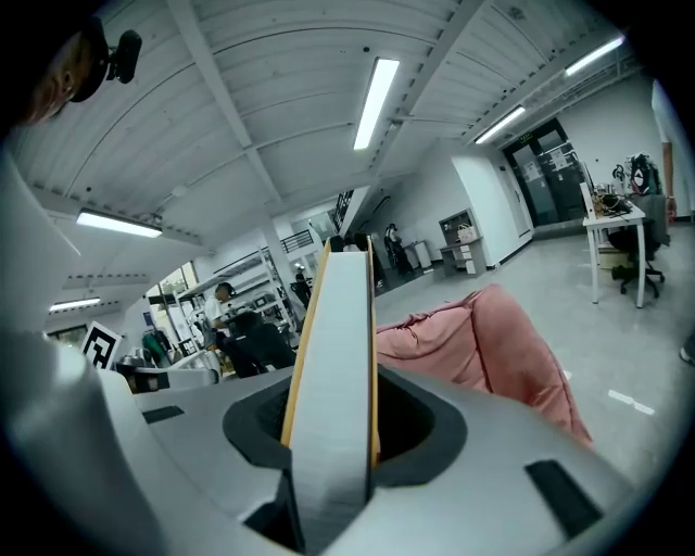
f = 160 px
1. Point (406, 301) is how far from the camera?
Approximately 3167 millimeters.
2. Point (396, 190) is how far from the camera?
Approximately 4193 millimeters.
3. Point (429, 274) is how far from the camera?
Approximately 3485 millimeters.
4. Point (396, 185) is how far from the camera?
Approximately 4101 millimeters.
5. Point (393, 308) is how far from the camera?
Approximately 3069 millimeters.
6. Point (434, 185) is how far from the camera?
Approximately 3060 millimeters.
